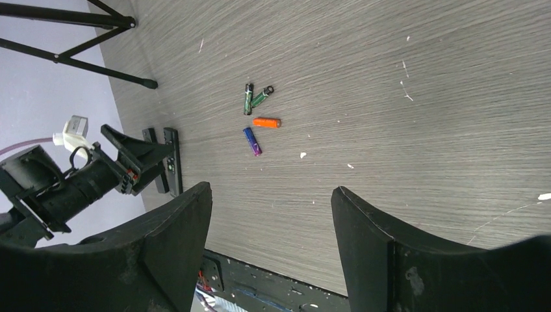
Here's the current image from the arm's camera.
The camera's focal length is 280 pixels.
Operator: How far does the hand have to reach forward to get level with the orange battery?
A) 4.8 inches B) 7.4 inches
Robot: B
